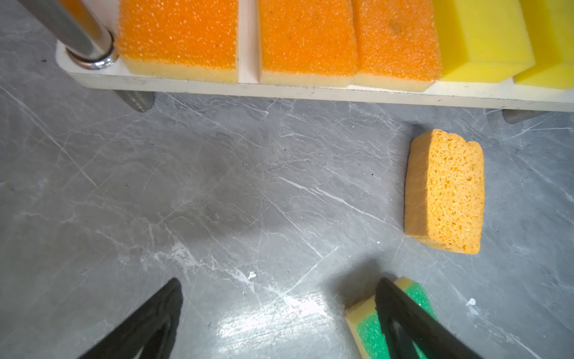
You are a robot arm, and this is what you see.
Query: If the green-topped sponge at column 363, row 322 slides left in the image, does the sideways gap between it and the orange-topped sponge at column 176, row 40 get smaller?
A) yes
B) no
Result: A)
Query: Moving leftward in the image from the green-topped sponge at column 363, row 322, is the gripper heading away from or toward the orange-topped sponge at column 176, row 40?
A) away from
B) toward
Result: B)
